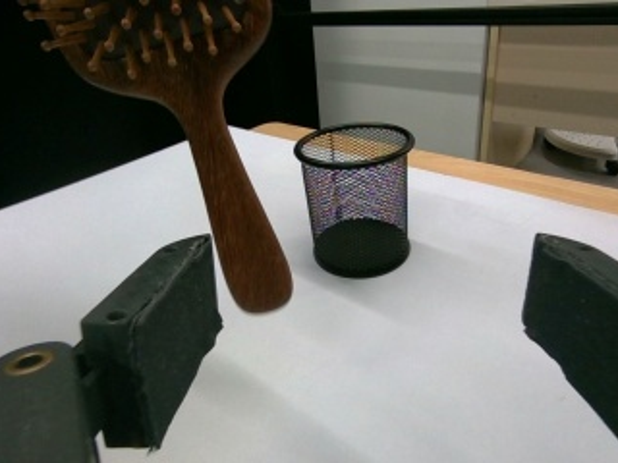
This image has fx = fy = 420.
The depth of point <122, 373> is 0.067 m.
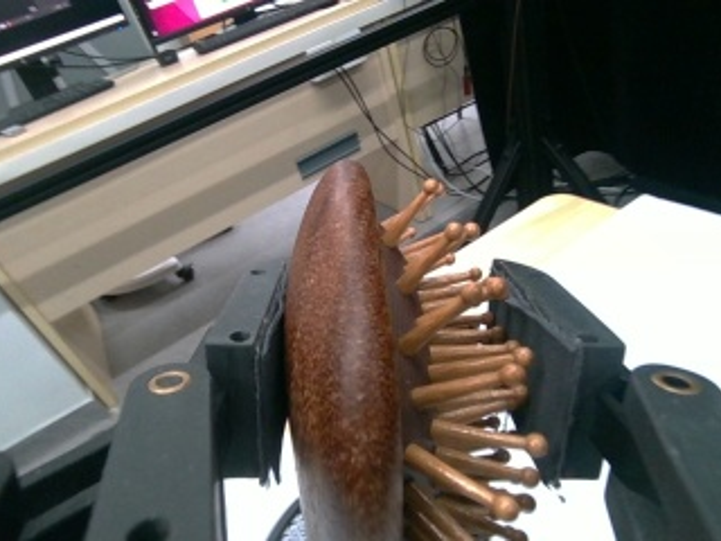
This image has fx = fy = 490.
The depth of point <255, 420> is 0.075 m.
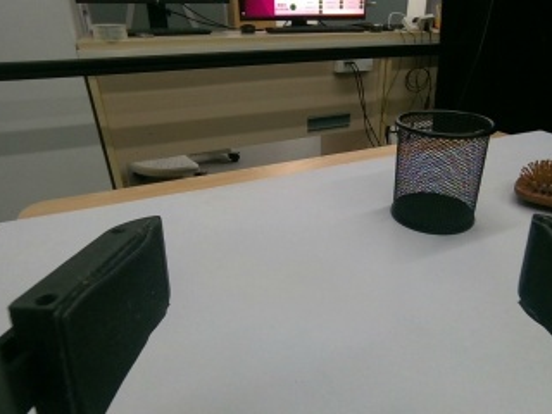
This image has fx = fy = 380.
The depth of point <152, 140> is 1.438 m.
